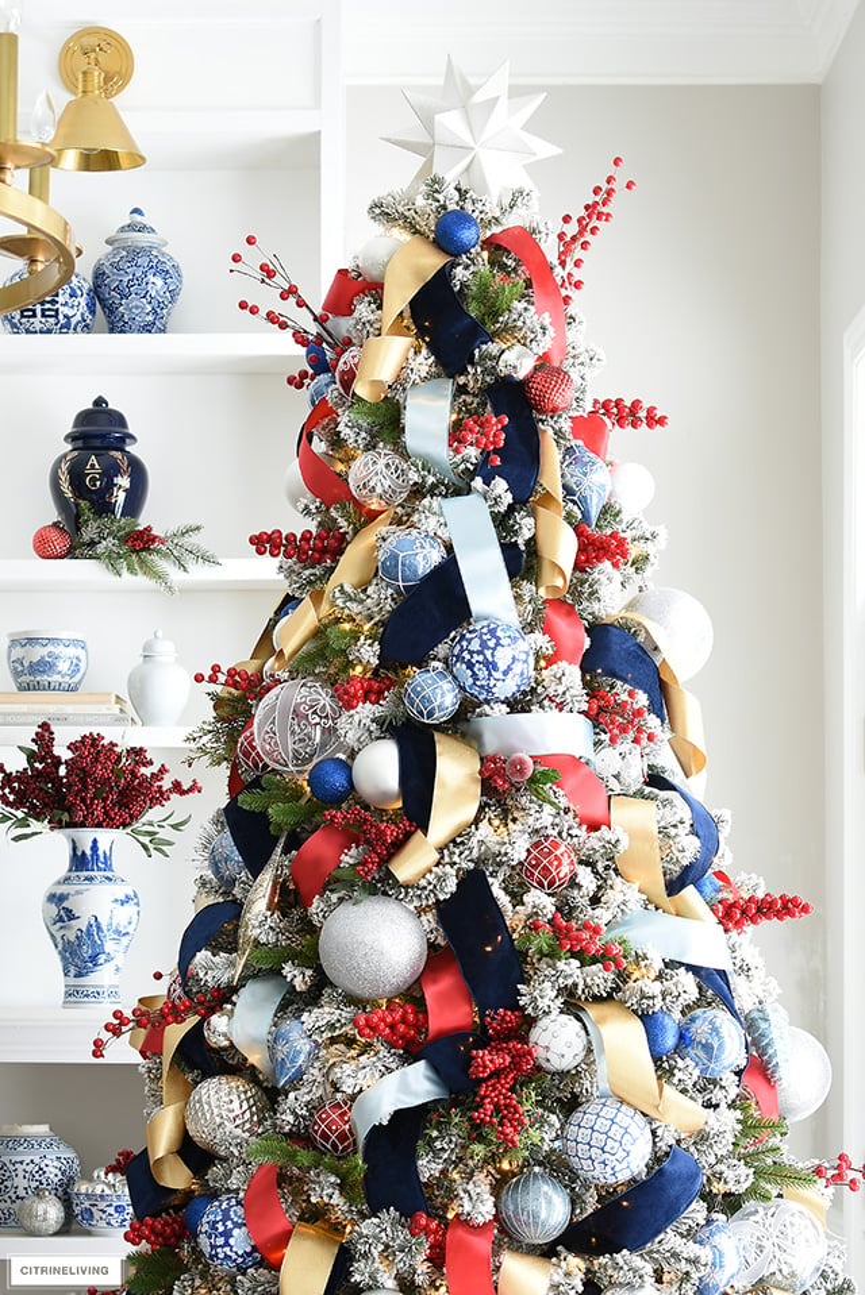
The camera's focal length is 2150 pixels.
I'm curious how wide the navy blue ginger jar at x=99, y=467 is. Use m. It's about 0.17 meters across.
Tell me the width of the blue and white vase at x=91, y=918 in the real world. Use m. My estimate is 0.16 meters.
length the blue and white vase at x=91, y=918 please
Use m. About 0.30 meters, I think.
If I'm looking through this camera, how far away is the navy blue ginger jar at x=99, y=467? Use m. The camera is 3.79 meters from the navy blue ginger jar at x=99, y=467.
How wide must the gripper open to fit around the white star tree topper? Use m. 0.22 meters or so.
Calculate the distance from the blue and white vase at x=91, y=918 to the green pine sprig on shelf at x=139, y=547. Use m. Straight line: 0.65 meters.
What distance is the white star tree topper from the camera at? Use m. Close to 2.69 meters.
